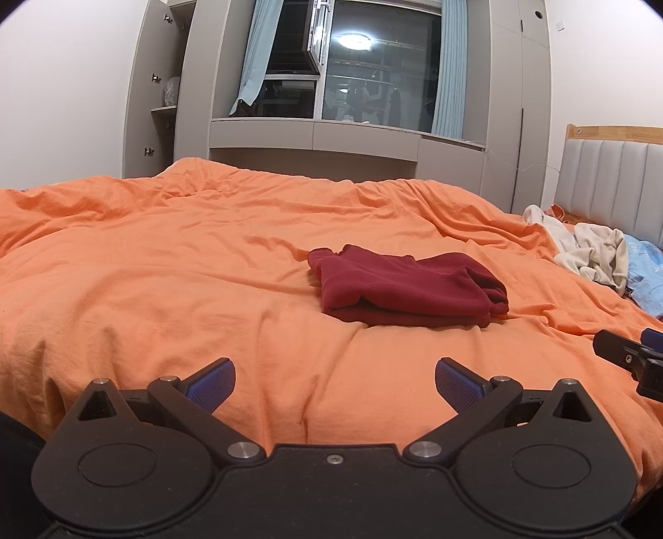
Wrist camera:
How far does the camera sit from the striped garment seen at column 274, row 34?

There isn't a striped garment in this view.

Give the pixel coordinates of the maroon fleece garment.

column 404, row 286

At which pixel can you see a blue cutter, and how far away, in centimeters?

I don't see any blue cutter in this image.

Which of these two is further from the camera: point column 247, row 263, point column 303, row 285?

Point column 247, row 263

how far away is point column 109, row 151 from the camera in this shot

~139.9 centimeters

